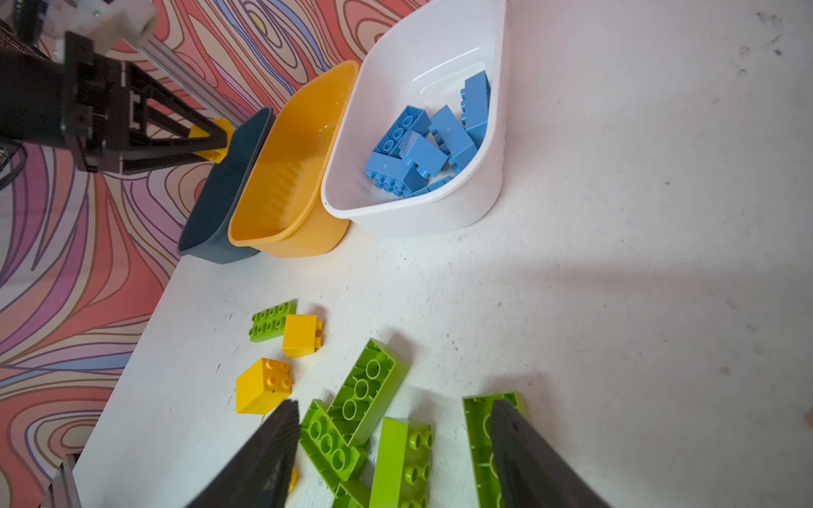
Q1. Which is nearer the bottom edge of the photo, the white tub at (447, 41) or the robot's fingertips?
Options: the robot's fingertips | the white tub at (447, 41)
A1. the robot's fingertips

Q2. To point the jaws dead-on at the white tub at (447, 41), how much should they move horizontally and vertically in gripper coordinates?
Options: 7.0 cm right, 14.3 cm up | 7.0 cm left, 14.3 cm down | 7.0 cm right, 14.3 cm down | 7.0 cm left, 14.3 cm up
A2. 7.0 cm right, 14.3 cm up

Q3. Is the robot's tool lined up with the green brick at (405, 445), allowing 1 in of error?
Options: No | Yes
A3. No

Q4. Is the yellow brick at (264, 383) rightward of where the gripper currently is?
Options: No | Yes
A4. No

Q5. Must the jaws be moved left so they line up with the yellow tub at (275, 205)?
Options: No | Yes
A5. Yes

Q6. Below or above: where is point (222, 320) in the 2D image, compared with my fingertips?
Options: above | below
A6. above

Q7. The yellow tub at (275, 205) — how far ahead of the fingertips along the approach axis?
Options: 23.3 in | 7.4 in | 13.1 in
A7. 13.1 in

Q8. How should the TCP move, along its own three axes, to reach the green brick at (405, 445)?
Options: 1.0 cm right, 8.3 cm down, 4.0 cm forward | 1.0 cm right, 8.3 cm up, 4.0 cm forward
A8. 1.0 cm right, 8.3 cm down, 4.0 cm forward

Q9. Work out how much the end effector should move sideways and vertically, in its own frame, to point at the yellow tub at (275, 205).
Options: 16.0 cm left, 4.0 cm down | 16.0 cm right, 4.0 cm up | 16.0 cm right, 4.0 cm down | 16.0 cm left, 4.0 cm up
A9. 16.0 cm left, 4.0 cm down

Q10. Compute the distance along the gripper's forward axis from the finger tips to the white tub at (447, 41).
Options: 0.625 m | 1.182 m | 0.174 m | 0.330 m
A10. 0.330 m

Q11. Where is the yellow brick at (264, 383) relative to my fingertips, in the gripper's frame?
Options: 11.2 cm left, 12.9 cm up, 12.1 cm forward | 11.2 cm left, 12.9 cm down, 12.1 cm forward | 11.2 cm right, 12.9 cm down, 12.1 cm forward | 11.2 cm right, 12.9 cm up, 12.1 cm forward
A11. 11.2 cm left, 12.9 cm down, 12.1 cm forward

